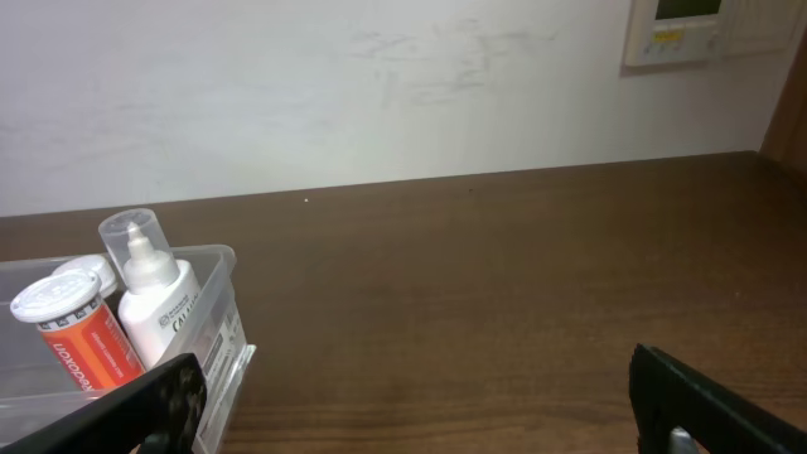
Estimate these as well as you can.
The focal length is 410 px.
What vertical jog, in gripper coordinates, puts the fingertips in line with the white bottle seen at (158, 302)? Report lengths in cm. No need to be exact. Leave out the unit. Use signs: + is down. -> 7
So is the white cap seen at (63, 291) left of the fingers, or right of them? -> left
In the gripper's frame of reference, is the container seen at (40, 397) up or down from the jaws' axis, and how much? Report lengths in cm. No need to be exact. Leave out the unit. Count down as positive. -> 8
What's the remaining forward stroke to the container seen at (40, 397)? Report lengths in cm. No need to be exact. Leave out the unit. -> 7
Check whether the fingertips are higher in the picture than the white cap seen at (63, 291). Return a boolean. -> False
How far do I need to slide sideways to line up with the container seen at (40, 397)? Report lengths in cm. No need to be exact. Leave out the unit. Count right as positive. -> -17
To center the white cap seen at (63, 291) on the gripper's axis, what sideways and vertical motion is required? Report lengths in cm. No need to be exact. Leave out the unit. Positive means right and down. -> [-16, 4]
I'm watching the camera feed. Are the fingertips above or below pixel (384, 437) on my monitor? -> Above
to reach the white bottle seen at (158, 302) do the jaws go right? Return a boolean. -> False
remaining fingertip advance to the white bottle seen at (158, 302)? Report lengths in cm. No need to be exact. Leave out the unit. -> 13
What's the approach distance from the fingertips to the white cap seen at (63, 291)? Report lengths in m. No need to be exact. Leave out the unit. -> 0.09
